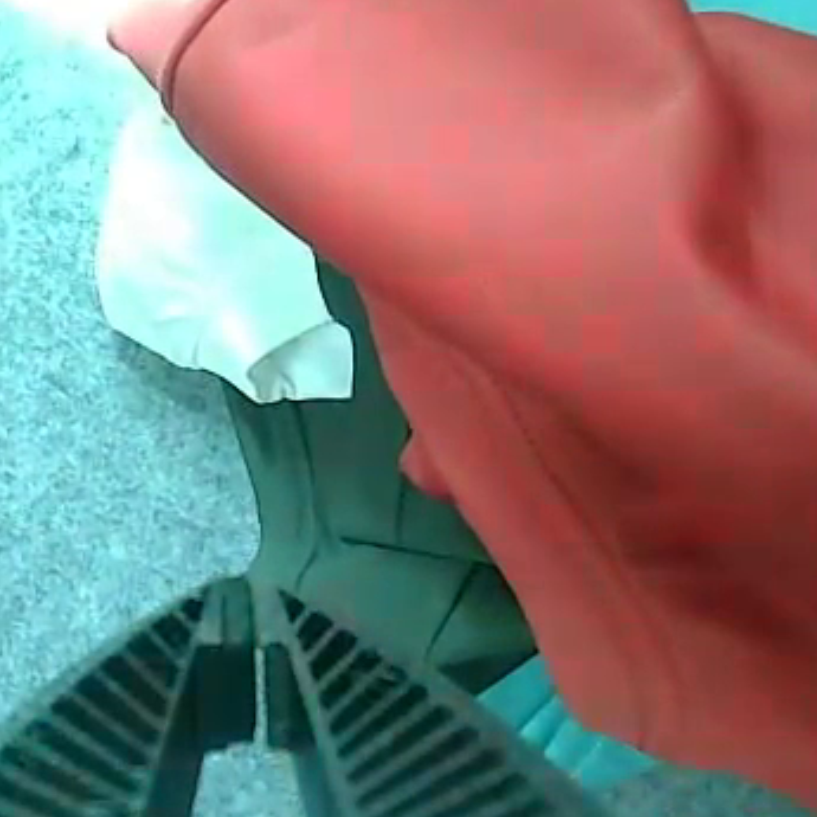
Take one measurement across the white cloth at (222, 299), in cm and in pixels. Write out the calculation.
Physical span ≈ 7.3 cm
Endpoints: (107, 191), (327, 399)
Span in pixels = √((327 - 107)² + (399 - 191)²) = 303 px
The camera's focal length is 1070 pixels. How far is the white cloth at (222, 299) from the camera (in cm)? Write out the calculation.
Depth = focal length × physical span / span in pixels = 1070 × 7.3 / 303 = 25.8 cm
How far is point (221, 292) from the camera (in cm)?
24.8
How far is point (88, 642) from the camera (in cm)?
28.9
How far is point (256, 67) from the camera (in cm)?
18.7
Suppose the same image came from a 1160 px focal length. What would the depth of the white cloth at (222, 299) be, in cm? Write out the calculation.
Depth = focal length × physical span / span in pixels = 1160 × 7.3 / 303 = 27.9 cm
